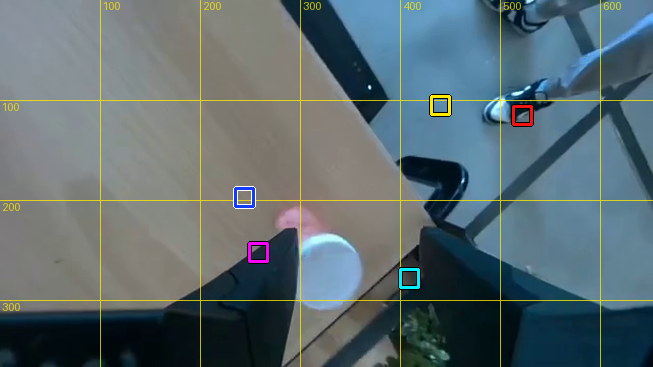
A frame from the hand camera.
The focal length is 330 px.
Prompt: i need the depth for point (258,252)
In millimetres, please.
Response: approx. 84 mm

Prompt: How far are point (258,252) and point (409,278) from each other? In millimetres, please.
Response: approx. 150 mm

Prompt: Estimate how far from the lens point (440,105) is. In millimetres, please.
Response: approx. 1295 mm

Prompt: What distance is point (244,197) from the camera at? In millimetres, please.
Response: approx. 165 mm

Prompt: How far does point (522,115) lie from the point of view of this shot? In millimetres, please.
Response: approx. 1289 mm

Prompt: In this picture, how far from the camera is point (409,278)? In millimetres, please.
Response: approx. 210 mm

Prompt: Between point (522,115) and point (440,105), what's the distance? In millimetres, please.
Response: approx. 327 mm

